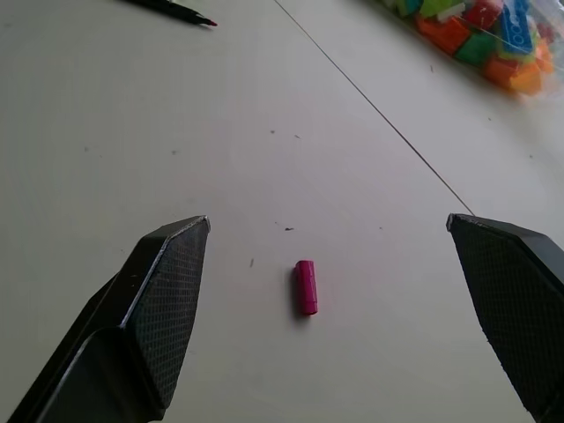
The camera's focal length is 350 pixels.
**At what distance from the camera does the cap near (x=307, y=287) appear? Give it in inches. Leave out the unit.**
8.0

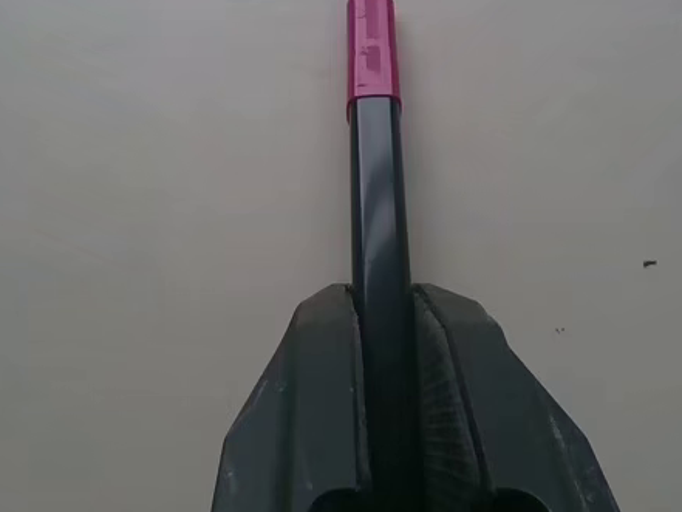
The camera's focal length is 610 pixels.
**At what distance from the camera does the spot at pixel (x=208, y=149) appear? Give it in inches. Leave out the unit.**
4.6

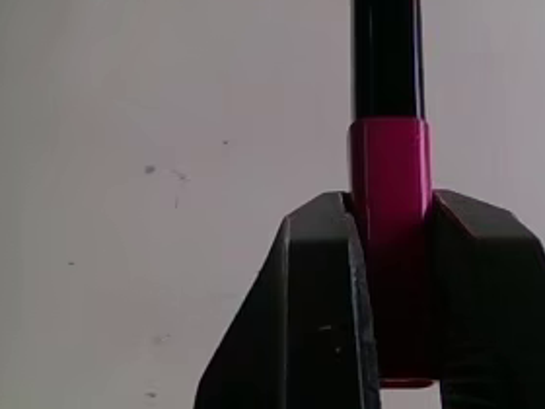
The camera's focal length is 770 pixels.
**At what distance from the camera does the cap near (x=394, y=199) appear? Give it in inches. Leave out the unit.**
3.7

